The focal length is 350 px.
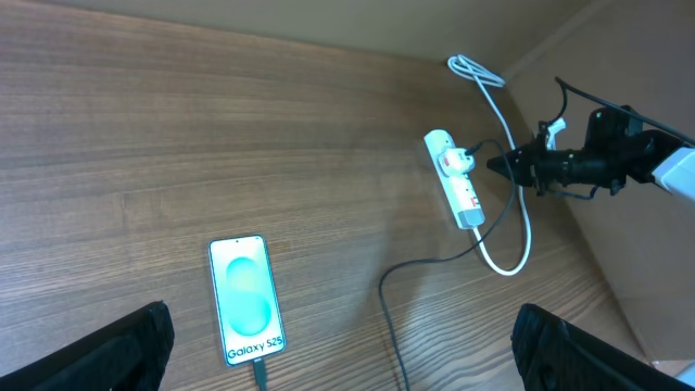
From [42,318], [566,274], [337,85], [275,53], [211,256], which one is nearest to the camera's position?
[42,318]

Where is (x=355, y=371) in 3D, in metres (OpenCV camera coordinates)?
(0.010, 0.228, 0.456)

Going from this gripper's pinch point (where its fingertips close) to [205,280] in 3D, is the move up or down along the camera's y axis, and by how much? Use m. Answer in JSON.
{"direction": "down", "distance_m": 0.066}

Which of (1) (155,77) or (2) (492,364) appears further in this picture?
(2) (492,364)

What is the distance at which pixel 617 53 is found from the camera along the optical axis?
30.77 inches

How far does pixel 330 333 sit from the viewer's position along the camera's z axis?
0.460 metres

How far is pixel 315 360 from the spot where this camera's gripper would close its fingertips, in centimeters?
38.5

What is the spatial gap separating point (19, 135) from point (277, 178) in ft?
0.963

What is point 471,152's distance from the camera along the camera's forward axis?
667mm

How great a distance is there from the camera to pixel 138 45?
1.622 ft

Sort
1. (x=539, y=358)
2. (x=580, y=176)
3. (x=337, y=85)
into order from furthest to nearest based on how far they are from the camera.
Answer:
1. (x=337, y=85)
2. (x=580, y=176)
3. (x=539, y=358)

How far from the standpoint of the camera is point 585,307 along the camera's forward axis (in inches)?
29.72

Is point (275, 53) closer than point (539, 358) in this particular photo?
No

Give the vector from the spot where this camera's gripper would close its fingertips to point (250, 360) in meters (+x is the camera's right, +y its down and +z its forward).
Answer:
(-0.111, 0.152, 0.303)

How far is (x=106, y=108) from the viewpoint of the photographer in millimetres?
439

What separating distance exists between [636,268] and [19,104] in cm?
113.6

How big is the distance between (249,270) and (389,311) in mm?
214

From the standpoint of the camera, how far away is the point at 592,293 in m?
0.786

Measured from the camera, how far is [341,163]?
586 millimetres

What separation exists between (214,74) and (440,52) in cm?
54.0

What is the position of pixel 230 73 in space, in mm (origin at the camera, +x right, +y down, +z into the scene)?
(-185, -194, 552)

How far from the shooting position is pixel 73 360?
62 millimetres

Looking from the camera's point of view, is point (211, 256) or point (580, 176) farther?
point (580, 176)

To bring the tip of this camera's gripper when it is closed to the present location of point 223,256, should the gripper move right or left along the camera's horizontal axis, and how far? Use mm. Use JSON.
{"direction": "left", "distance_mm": 151}

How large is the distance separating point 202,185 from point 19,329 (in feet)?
0.737

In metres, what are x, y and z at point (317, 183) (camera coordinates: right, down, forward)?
(-0.047, -0.021, 0.547)

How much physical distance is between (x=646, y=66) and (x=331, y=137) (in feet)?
2.292
